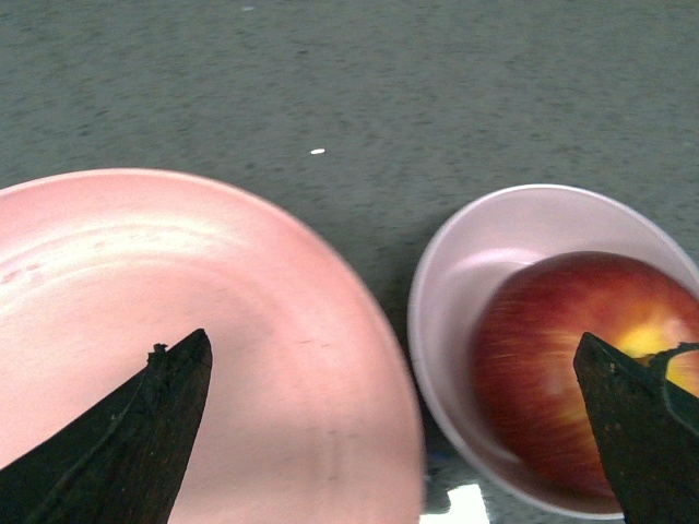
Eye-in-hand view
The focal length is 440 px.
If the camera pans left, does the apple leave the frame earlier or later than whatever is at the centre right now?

earlier

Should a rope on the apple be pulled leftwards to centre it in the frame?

yes

